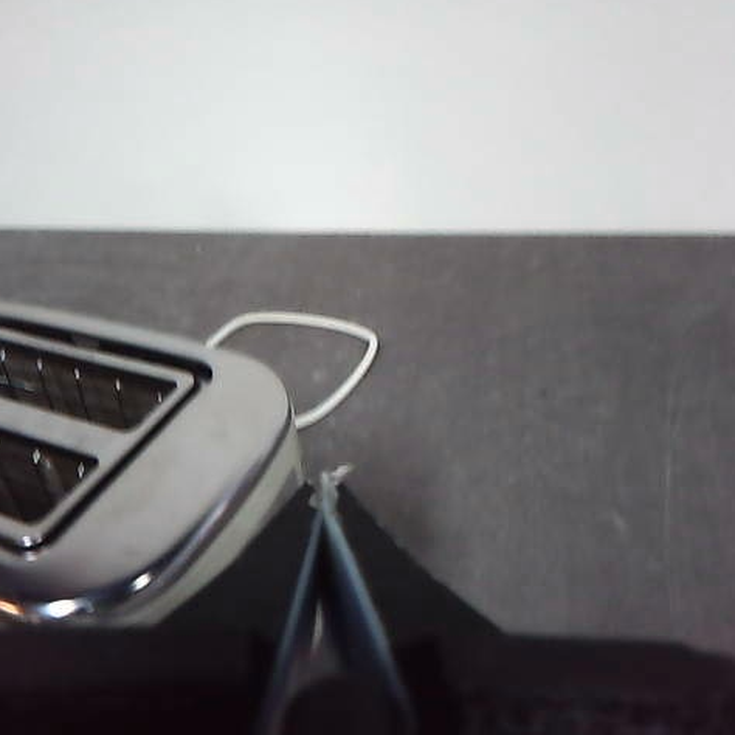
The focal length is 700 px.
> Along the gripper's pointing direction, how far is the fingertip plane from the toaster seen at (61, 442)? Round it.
about 0.14 meters
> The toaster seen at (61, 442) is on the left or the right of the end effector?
left
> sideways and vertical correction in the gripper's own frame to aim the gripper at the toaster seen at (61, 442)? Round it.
left by 0.11 meters and down by 0.06 meters
